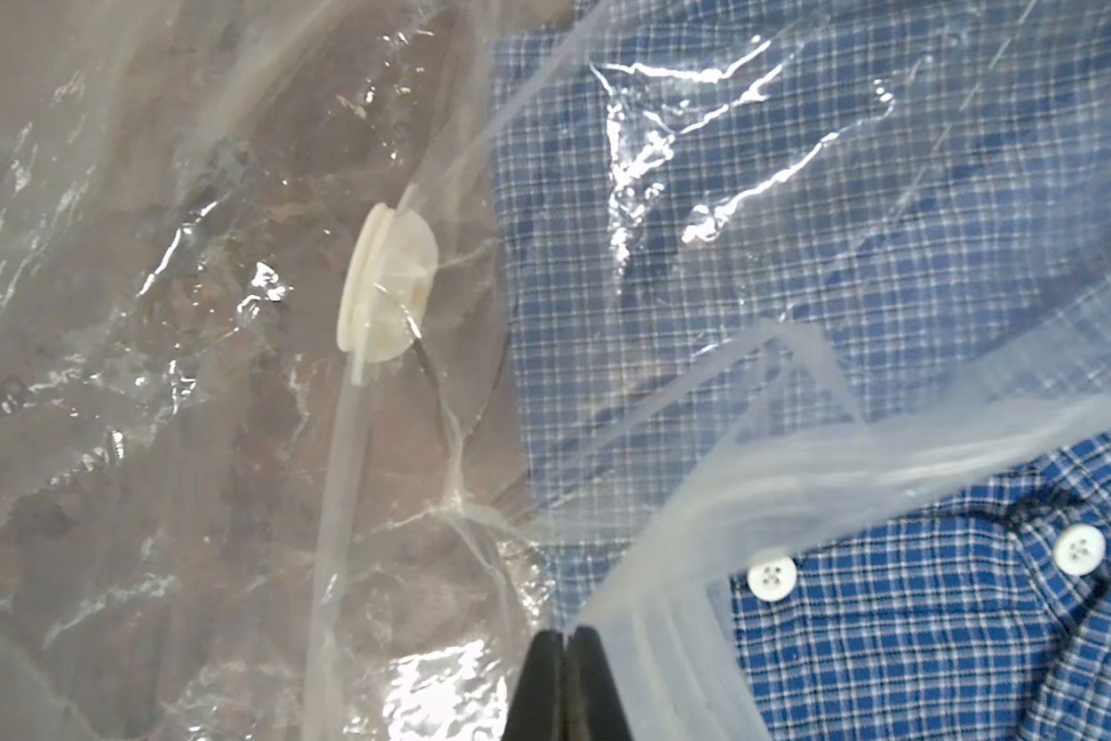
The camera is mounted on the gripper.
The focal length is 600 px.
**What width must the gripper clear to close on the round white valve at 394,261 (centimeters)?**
2.7cm.

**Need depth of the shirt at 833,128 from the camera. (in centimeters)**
17.1cm.

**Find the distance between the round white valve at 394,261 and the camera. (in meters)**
0.190m.

